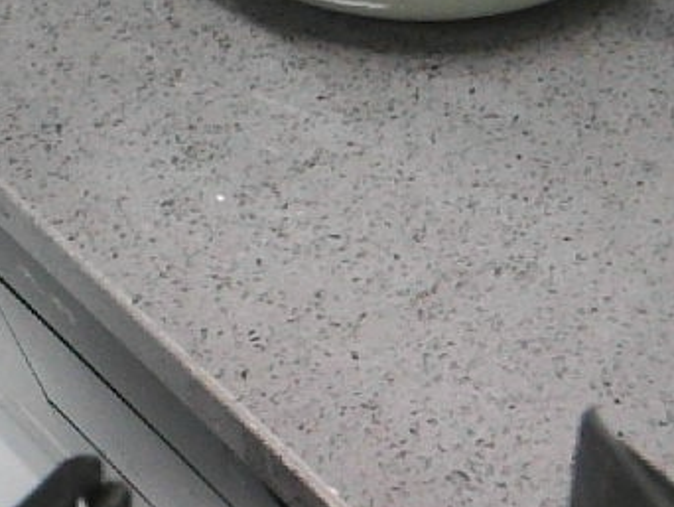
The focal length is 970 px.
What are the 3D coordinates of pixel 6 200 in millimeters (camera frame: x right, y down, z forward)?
(-114, -18, 336)

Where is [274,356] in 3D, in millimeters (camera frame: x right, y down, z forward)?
(-19, 32, 302)

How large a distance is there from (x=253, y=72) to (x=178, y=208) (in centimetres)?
6.8

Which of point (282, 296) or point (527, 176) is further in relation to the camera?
point (527, 176)

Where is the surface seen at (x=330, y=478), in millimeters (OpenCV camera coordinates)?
(-2, 65, 282)

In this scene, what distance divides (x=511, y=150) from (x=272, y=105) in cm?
8.9

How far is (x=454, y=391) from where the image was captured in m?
0.298

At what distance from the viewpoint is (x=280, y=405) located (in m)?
0.293

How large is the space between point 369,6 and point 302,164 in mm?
63

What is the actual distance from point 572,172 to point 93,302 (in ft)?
0.567

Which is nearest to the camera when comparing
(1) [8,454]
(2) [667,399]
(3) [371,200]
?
(2) [667,399]

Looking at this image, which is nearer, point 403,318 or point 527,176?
point 403,318

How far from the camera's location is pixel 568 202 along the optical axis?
1.111 ft

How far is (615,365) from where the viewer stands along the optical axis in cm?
30.5

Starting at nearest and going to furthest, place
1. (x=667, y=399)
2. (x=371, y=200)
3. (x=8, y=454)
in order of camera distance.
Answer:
(x=667, y=399)
(x=371, y=200)
(x=8, y=454)

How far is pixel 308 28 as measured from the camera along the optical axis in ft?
1.249

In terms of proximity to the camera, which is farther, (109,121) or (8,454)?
(8,454)

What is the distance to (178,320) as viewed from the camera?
0.308 meters

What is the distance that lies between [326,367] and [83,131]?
0.128 m

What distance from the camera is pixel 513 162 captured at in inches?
13.69

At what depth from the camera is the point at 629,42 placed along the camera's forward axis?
1.256ft

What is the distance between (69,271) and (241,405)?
8.1cm

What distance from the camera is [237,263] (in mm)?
320
